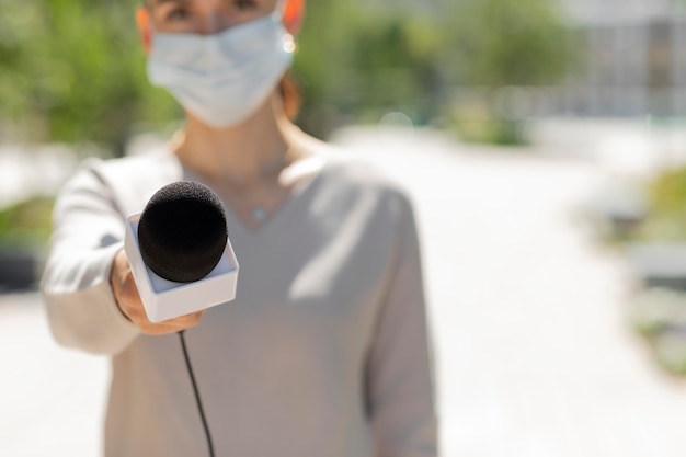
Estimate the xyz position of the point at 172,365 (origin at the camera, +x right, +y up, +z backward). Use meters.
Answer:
(-0.30, -0.24, -1.68)

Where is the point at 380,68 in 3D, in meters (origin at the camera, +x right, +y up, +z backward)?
(2.13, 9.02, -53.25)

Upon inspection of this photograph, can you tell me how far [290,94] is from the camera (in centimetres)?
212

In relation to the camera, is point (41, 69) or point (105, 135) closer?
point (41, 69)

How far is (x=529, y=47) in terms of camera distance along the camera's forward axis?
97.2ft

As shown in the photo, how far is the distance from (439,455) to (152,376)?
2.04ft

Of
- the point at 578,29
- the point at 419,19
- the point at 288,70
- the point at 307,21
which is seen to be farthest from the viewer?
the point at 419,19

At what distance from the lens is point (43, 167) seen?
974 inches

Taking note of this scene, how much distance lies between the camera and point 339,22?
2652 centimetres

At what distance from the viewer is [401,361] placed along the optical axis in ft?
6.12

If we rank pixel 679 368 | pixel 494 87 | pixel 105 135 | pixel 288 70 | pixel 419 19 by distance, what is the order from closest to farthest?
pixel 288 70 < pixel 679 368 < pixel 105 135 < pixel 494 87 < pixel 419 19

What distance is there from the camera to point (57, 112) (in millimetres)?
12148

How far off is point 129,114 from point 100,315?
40.9ft

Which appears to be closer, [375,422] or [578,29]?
[375,422]

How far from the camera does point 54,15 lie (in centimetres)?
1255

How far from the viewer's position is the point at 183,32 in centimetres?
179

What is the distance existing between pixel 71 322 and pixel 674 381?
22.2 feet

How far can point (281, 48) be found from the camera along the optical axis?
1895 mm

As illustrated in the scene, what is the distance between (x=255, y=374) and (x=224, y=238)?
0.56 metres

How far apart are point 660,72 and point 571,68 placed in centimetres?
2060

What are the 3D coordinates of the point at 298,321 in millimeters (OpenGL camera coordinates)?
(-80, -168, -1707)

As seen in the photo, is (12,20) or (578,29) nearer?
(12,20)

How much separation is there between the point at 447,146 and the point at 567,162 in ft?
24.5
